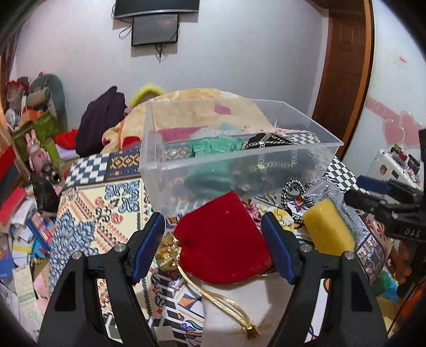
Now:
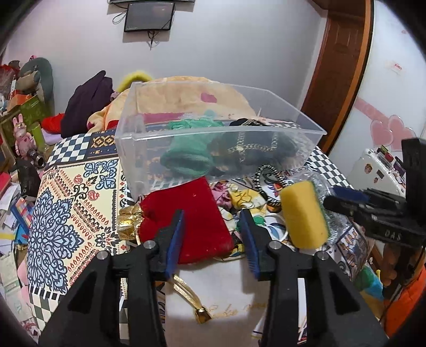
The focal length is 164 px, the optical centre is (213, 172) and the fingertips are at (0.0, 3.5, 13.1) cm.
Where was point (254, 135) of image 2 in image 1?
[275, 154]
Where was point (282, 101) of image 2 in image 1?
[296, 111]
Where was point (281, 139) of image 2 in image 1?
[300, 154]
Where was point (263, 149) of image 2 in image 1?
[284, 165]
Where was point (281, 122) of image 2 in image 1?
[296, 132]
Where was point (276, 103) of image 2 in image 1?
[291, 114]
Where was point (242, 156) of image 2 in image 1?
[264, 174]
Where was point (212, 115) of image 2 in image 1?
[228, 128]
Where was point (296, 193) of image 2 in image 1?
[321, 212]
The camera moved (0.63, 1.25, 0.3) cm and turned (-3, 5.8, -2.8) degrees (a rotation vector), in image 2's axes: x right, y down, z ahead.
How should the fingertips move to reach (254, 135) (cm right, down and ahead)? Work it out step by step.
Same point in image 1: (275, 154)
Lens distortion: small
Corrected for the turn = (275, 154) rotated by (3, -5.8, 2.8) degrees = (258, 149)
Disparity in y = 149 − 135 = 14 px
Pixels from centre = 149 − 172 = -23 px
Depth = (focal length × move down − pixels from centre × move ahead) / disparity = (164 × 1.25 − (-23) × 0.3) / 14 = (205 − (-6.9)) / 14 = 211.9 / 14 = 15.1 cm
Right of the camera ≈ 4.0 cm
Down from the camera ≈ -3.6 cm
Offset = (right, down, depth) − fingertips = (4.0, -3.6, 15.1) − (0.0, 3.5, 13.1) = (4.0, -7.1, 2.0) cm
Between the fingers? no
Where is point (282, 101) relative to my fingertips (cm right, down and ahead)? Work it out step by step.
Same point in image 1: (296, 111)
Lens distortion: too large to triangulate
Estimated depth ≈ 25.9 cm
Right of the camera ≈ 12.5 cm
Down from the camera ≈ -12.9 cm
Offset = (right, down, depth) − fingertips = (12.5, -12.9, 25.9) − (0.0, 3.5, 13.1) = (12.5, -16.4, 12.8) cm
Between the fingers? no
